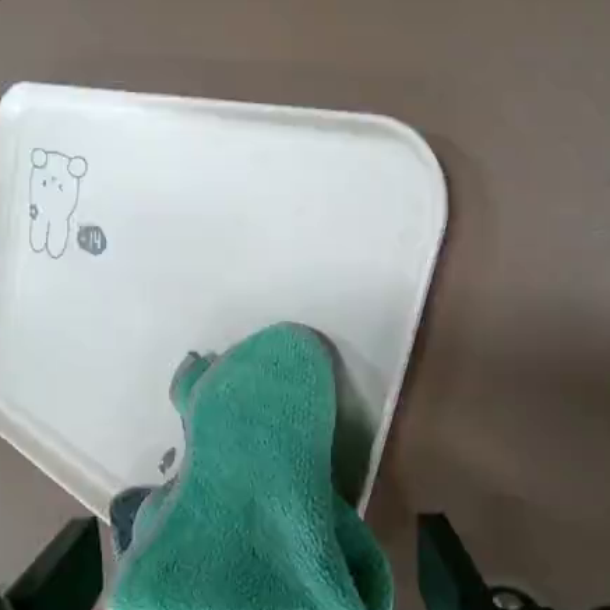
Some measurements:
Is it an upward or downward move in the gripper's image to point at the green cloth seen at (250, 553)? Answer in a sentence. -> Go down to aim at the green cloth.
